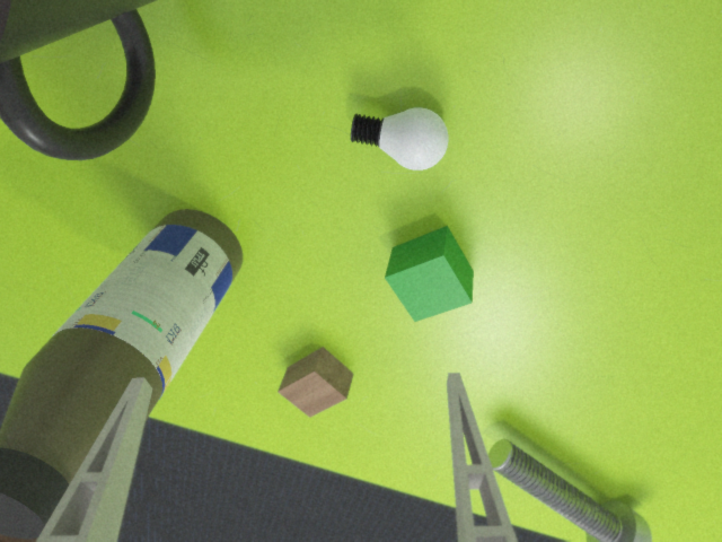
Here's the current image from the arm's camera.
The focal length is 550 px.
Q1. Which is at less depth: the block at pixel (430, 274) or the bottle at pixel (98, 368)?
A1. The bottle.

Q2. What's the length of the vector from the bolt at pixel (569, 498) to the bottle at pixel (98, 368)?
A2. 27 cm.

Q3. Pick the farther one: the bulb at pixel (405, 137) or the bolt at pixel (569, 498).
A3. The bolt.

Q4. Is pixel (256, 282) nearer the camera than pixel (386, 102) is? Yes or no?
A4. No.

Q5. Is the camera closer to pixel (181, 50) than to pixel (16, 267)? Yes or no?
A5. Yes.

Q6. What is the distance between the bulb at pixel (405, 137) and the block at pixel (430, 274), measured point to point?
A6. 6 cm.

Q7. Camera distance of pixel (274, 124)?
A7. 24 cm.

